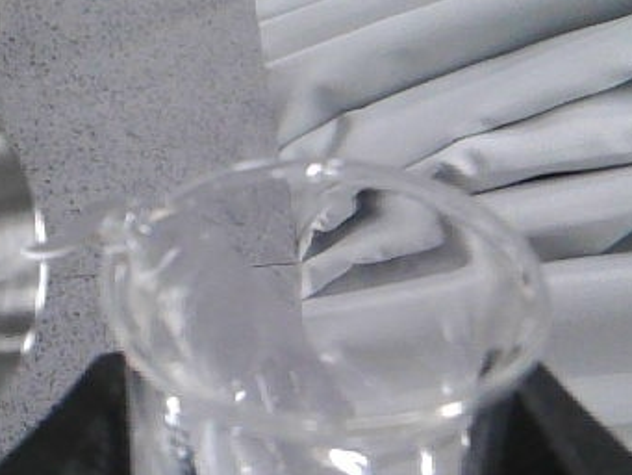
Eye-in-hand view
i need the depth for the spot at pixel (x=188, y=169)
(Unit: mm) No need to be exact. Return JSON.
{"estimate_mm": 538}
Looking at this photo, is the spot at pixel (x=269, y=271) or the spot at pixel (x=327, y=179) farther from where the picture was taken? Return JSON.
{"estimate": "spot at pixel (x=327, y=179)"}
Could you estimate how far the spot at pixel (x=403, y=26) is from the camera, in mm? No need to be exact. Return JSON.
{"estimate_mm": 605}
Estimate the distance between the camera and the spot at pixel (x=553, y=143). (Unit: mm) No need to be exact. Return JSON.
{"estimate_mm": 557}
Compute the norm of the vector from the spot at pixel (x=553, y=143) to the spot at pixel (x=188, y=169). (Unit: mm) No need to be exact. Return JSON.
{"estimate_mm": 224}
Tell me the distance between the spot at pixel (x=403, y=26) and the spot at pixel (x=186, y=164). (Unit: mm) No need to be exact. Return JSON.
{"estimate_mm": 181}
